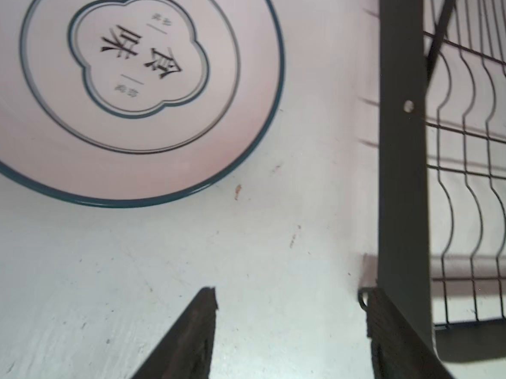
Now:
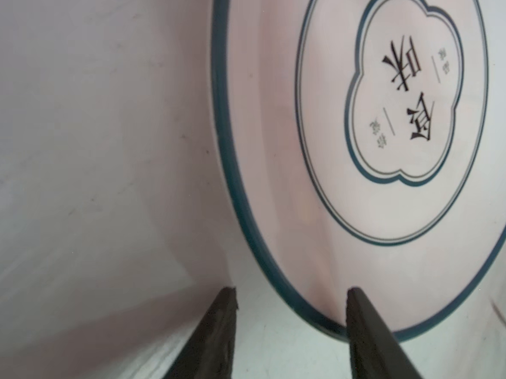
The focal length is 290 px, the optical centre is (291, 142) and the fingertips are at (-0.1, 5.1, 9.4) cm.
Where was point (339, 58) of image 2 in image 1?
[63, 68]
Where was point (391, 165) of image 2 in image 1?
[152, 102]
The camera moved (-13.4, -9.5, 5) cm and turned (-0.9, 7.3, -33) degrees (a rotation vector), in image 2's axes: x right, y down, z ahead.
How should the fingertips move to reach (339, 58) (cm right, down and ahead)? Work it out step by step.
Same point in image 1: (63, 68)
Lens distortion: small
Corrected for the turn = (63, 68) rotated by (0.9, -7.3, 33) degrees = (88, -81)
Disparity in x = 88 - 339 = -251 px
Pixels from centre = 88 - 291 = -203 px
Depth = (focal length * move right - pixels from centre * move ahead) / disparity = (290 * (-13.4) - (-203) * 5) / (-251) = (-3886 - (-1015)) / (-251) = -2871 / (-251) = 11.4 cm
Right of the camera ≈ 1.9 cm
Down from the camera ≈ -3.1 cm
Offset = (right, down, depth) - fingertips = (1.9, -3.1, 11.4) - (-0.1, 5.1, 9.4) = (2.0, -8.2, 2.0) cm
Would the fingertips close on that exact spot? no
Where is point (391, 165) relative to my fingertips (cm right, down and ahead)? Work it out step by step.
Same point in image 1: (152, 102)
Lens distortion: small
Corrected for the turn = (152, 102) rotated by (0.9, -7.3, 33) degrees = (155, 10)
Disparity in x = 155 - 391 = -236 px
Pixels from centre = 155 - 291 = -136 px
Depth = (focal length * move right - pixels from centre * move ahead) / disparity = (290 * (-13.4) - (-136) * 5) / (-236) = (-3886 - (-680)) / (-236) = -3206 / (-236) = 13.6 cm
Right of the camera = (x - centre x) * depth / focal length = (391 - 291) * 13.6 / 290 = 4.7 cm
Down from the camera = (y - centre y) * depth / focal length = (165 - 142) * 13.6 / 290 = 1.1 cm
Offset = (right, down, depth) - fingertips = (4.7, 1.1, 13.6) - (-0.1, 5.1, 9.4) = (4.8, -4.0, 4.2) cm
Would the fingertips close on that exact spot? no
